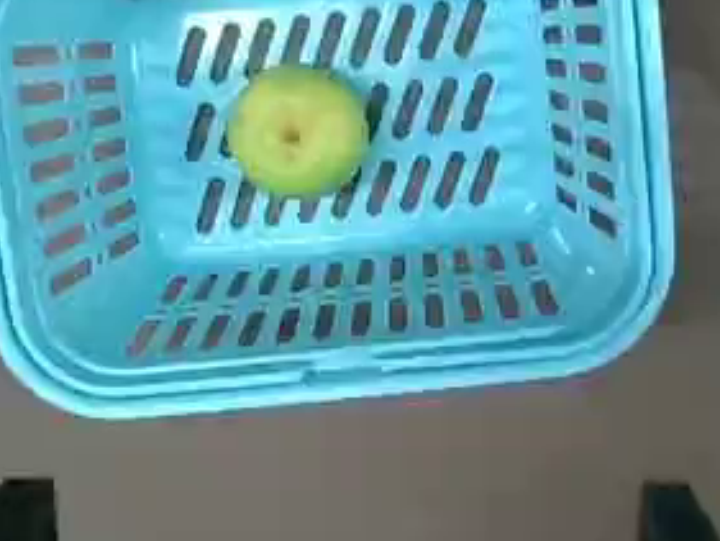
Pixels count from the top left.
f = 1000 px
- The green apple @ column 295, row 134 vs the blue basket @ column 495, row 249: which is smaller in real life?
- the green apple
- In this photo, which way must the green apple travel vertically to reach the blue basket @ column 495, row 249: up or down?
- down
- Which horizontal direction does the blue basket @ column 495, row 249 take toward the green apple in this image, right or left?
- left
